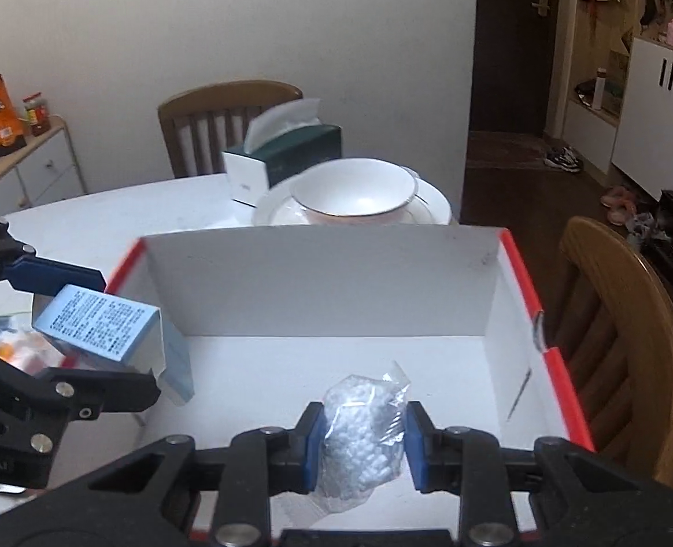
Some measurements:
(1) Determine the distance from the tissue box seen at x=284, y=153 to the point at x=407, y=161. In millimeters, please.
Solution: 882 millimeters
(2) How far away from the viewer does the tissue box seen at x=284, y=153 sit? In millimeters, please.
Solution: 520 millimeters
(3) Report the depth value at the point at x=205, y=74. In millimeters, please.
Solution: 1126 millimeters
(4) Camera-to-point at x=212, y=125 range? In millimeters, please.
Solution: 1216 millimeters
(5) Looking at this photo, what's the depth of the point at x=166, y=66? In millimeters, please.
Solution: 1096 millimeters
